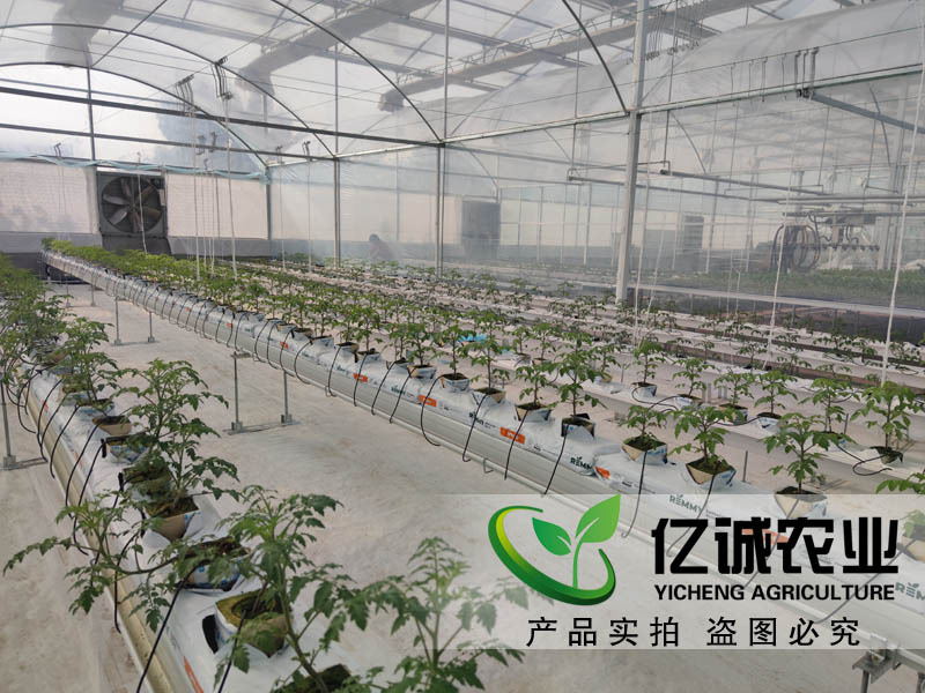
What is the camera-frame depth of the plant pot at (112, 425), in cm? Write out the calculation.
Edge pixels: (95, 426), (132, 425)
True span across the line of sight ≈ 12.0 cm
Apparent span = √((132 - 95)² + (426 - 425)²) = 37 px
Focal length ≈ 640 px
Depth = focal length × true span / apparent span = 640 × 12.0 / 37 = 207.6 cm
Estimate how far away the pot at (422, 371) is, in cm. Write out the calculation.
Edge pixels: (409, 372), (436, 372)
True span across the line of sight ≈ 13.0 cm
Apparent span = 436 - 409 = 27 px
Depth = focal length × true span / apparent span = 640 × 13.0 / 27 = 308.1 cm
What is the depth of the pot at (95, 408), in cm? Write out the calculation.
Edge pixels: (77, 409), (114, 406)
True span across the line of sight ≈ 13.5 cm
Apparent span = √((114 - 77)² + (409 - 406)²) = 37 px
Depth = focal length × true span / apparent span = 640 × 13.5 / 37 = 233.5 cm
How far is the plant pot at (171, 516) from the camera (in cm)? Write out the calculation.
Edge pixels: (190, 496), (167, 540)
True span across the line of sight ≈ 11.6 cm
Apparent span = √((190 - 167)² + (540 - 496)²) = 50 px
Depth = focal length × true span / apparent span = 640 × 11.6 / 50 = 148.5 cm
